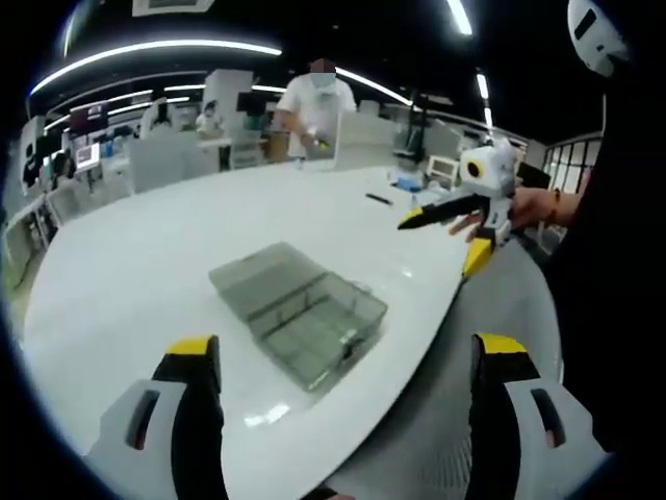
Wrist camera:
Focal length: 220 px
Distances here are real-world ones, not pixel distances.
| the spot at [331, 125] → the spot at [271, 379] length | 156.5 centimeters |
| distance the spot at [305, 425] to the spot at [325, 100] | 167.7 centimeters |
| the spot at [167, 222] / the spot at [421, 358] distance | 71.4 centimeters |
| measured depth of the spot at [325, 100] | 134.0 centimeters |
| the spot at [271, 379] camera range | 22.2 centimeters |
